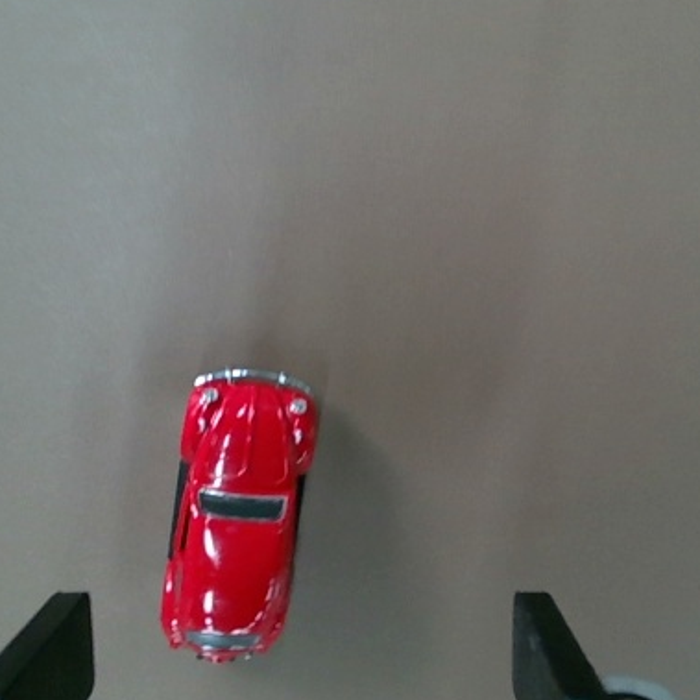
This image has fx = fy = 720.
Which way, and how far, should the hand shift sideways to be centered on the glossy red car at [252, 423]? About 2.3 centimeters to the left, I think.
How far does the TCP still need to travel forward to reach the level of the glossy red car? 8.1 centimeters forward.
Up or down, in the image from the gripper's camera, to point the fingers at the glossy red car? It's up.
